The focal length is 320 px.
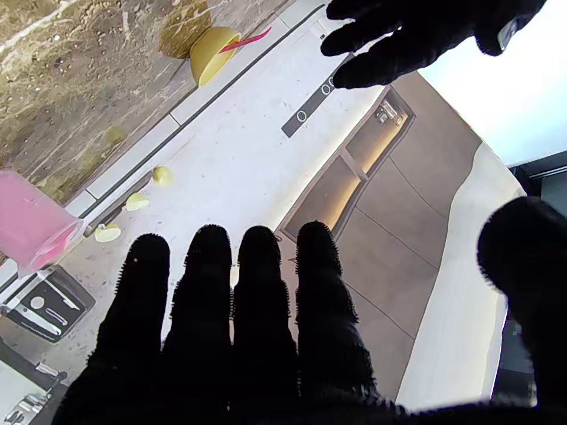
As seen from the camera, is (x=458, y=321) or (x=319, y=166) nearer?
(x=319, y=166)

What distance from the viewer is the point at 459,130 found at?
3.804ft

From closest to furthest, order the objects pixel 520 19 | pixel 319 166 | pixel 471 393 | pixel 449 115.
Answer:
pixel 520 19
pixel 319 166
pixel 471 393
pixel 449 115

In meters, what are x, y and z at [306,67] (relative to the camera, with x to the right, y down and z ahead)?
(0.062, -0.394, 0.879)

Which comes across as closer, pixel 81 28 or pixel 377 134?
pixel 81 28

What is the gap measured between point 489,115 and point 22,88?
1.421 m

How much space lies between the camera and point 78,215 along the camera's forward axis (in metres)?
0.575

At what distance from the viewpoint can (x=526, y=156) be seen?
138.1 cm

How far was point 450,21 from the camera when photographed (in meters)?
0.225

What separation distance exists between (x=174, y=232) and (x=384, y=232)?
58.5cm

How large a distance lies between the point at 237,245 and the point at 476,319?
0.833m

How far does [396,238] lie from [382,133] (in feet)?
1.042

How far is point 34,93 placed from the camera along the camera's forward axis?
23.4 centimetres

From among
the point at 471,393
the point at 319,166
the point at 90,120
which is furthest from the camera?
the point at 471,393

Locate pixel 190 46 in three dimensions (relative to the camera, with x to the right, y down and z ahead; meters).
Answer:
(-0.129, -0.230, 0.439)

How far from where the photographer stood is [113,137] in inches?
17.87

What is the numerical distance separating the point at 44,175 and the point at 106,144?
0.371ft

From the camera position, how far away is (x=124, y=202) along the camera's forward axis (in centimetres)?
63.4

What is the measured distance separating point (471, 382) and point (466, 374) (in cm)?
3.5

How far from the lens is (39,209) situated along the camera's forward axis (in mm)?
269

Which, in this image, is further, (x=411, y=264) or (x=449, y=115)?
(x=449, y=115)

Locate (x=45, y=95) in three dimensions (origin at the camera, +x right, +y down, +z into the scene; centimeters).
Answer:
(-19.2, -9.4, 24.8)

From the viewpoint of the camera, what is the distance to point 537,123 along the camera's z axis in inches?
48.46
